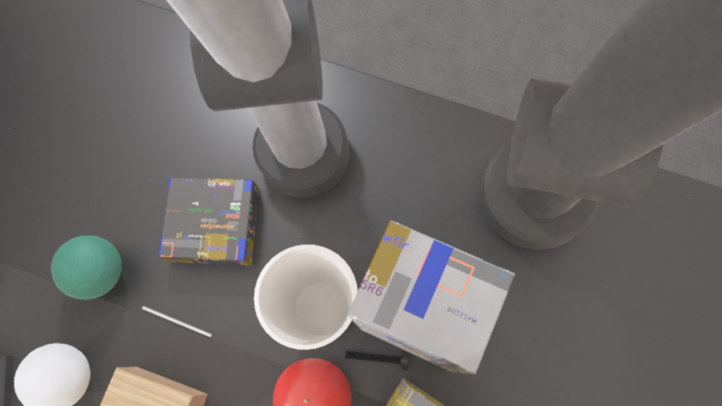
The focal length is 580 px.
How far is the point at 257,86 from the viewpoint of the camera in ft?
1.183

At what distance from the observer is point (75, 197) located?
56.8cm

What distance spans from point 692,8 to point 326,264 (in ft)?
1.090

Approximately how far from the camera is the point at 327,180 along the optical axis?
1.736 feet

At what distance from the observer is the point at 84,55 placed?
0.611 meters

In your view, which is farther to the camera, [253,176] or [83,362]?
[253,176]

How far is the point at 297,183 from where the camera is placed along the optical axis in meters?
0.522

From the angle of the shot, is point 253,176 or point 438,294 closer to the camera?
point 438,294

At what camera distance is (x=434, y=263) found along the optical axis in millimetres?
366

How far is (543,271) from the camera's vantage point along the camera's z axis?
0.524 metres

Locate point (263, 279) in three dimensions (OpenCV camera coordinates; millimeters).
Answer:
(-73, 57, 437)

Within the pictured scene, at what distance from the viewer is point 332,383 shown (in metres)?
0.457

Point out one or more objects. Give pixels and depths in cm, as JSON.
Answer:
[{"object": "ball", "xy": [52, 376], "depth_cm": 46.9}, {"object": "cup", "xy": [304, 296], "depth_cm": 52.6}, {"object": "box", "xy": [430, 299], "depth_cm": 36.0}]

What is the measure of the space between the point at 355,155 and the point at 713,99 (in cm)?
36.8

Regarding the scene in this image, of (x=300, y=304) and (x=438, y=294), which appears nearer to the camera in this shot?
(x=438, y=294)

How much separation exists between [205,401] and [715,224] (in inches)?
19.04

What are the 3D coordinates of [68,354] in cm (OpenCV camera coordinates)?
(-24.5, 12.6, 48.6)
